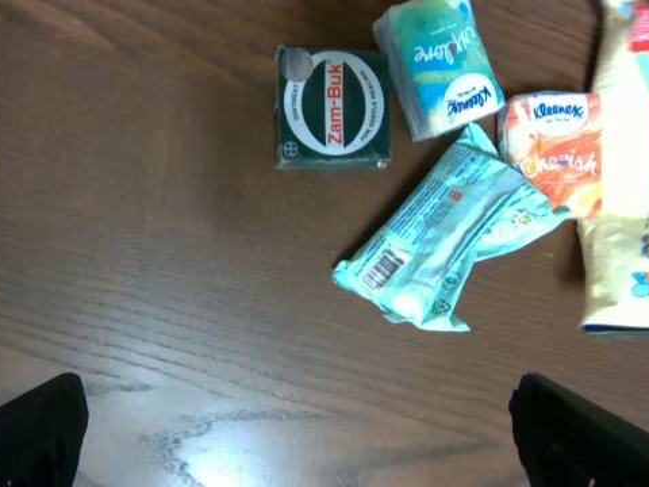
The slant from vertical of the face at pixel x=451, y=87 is 85 degrees.
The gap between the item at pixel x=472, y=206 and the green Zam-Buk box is 22 millimetres.
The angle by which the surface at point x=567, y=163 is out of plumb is 73 degrees.
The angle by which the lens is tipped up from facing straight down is 11 degrees.
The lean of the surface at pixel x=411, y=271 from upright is 65 degrees.
